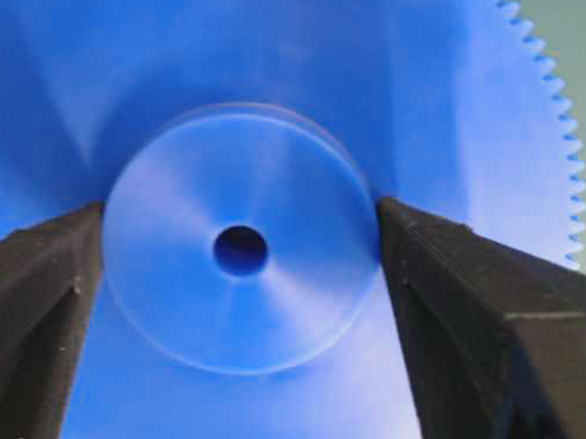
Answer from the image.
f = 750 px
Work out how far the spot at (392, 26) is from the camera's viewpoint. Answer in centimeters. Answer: about 15.6 cm
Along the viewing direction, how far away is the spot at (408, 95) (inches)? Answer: about 6.4 in
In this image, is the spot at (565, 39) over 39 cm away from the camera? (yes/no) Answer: no
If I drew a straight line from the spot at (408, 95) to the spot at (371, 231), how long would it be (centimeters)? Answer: about 3.1 cm
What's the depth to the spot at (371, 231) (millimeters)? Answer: about 159 mm
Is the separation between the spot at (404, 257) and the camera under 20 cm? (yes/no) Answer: yes
